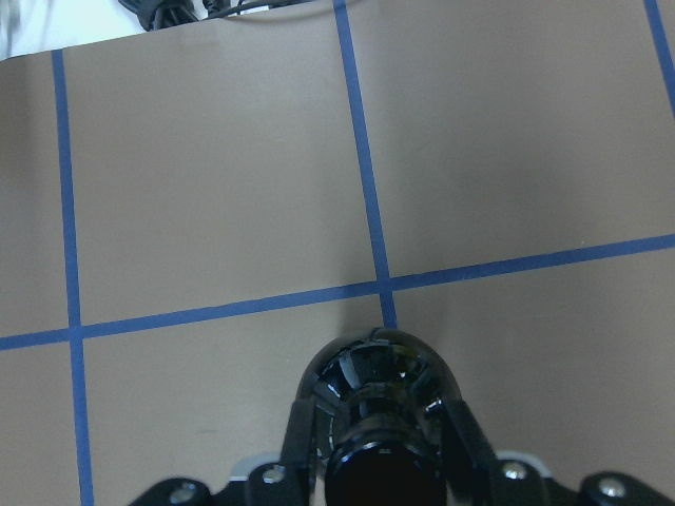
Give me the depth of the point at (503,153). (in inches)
Approximately 14.7in.
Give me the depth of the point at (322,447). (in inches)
Approximately 7.6in.
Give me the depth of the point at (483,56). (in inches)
Approximately 15.2in.
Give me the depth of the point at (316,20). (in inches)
Approximately 15.7in.
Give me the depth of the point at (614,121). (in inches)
Approximately 14.7in.
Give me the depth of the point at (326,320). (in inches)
Approximately 14.4in.
